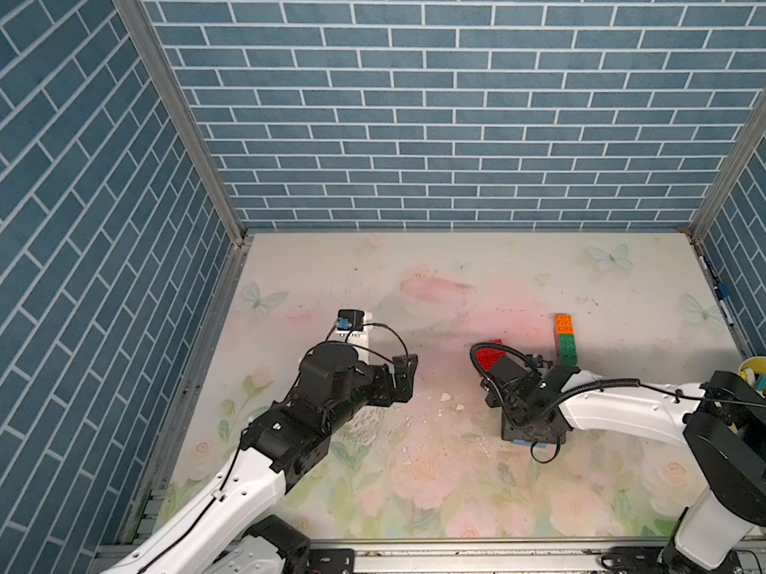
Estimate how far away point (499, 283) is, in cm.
112.7
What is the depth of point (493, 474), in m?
0.856
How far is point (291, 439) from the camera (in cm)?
56.1
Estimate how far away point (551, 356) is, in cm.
100.6
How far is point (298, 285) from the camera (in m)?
1.122
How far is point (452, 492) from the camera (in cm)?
83.7
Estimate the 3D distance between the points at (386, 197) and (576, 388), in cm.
74.0
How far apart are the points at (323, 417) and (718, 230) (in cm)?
106.5
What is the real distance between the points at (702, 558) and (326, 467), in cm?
59.6
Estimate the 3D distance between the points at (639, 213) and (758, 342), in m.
0.403
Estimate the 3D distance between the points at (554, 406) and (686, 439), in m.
0.172
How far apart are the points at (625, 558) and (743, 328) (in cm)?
61.4
